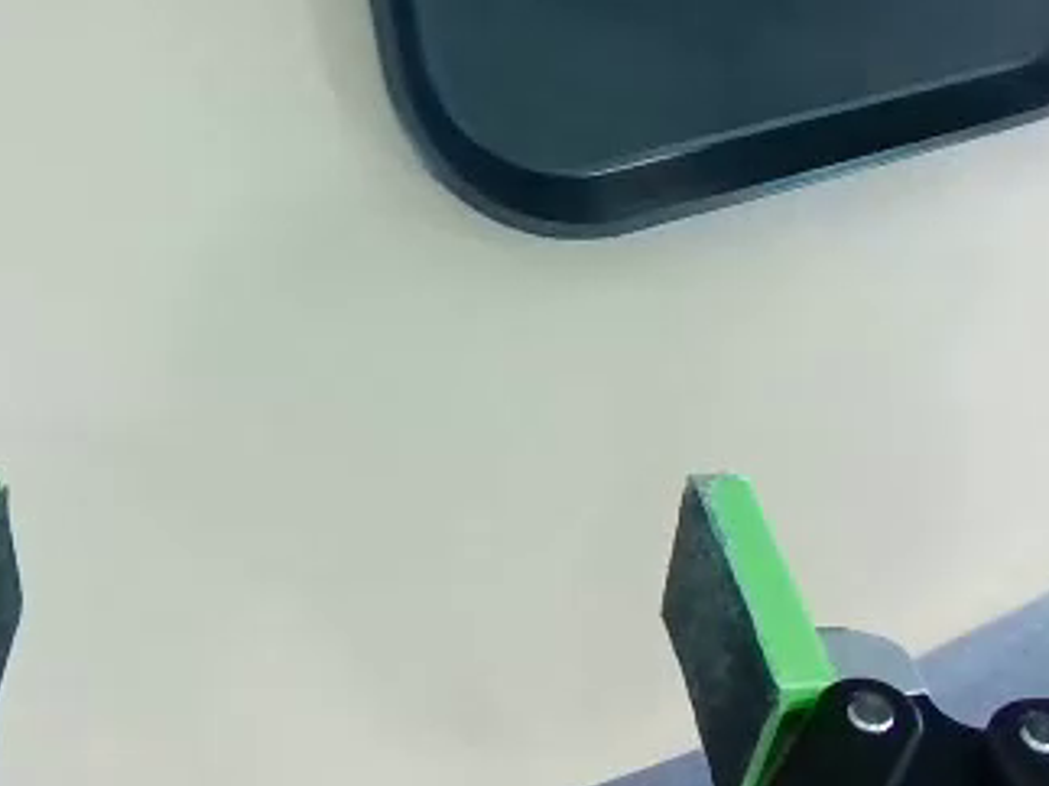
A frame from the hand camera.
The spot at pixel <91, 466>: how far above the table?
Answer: 0 mm
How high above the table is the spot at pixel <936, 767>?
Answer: 234 mm
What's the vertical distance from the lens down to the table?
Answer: 290 mm
